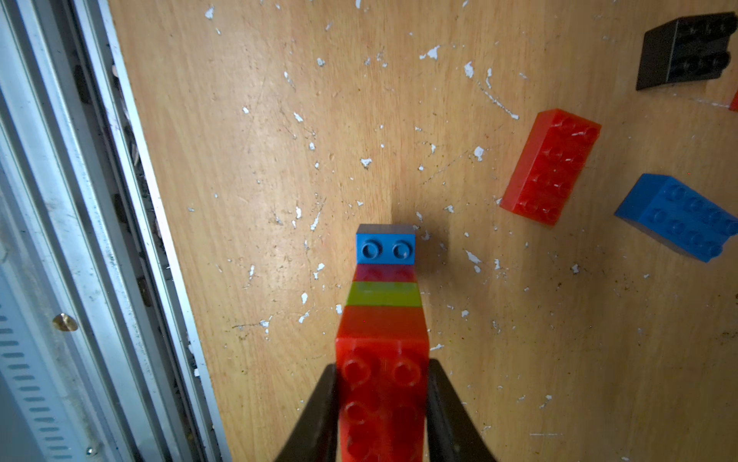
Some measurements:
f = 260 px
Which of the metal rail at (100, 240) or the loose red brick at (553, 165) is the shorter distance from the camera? The loose red brick
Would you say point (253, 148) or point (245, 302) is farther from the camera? Point (245, 302)
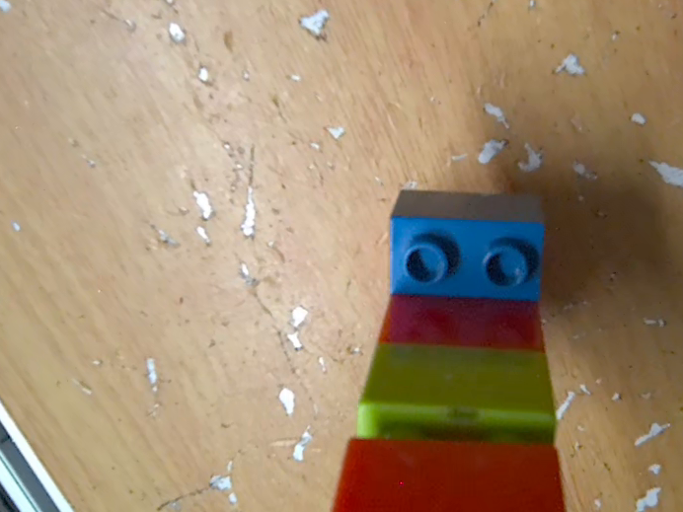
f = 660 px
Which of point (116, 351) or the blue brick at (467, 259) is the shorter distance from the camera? The blue brick at (467, 259)
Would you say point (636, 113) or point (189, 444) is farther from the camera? Point (189, 444)
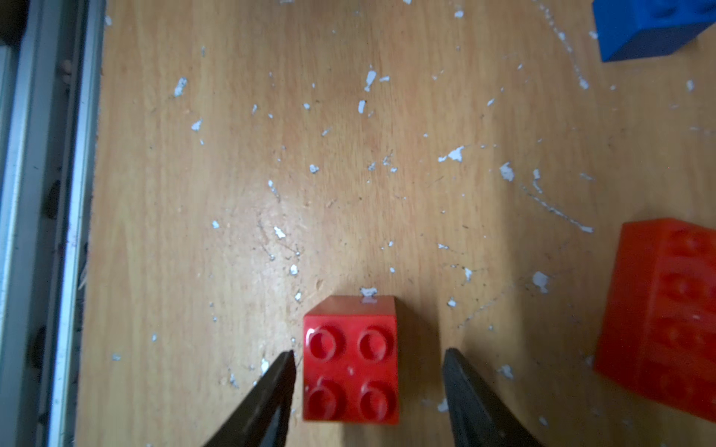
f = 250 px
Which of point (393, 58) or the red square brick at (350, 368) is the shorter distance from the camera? The red square brick at (350, 368)
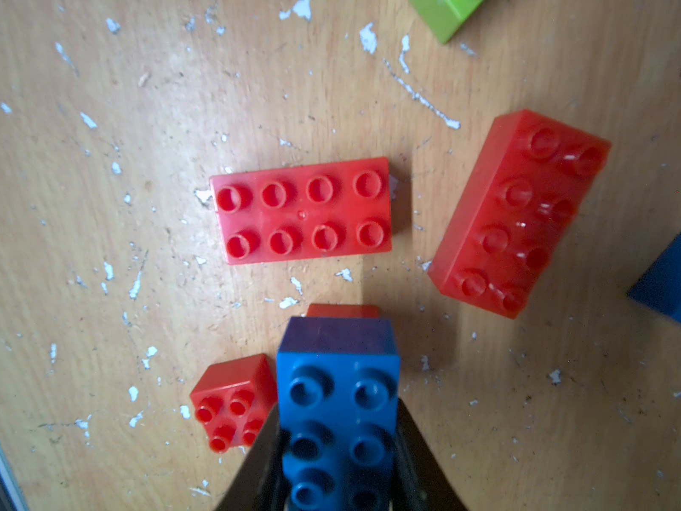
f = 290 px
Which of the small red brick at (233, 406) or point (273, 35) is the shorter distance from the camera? Point (273, 35)
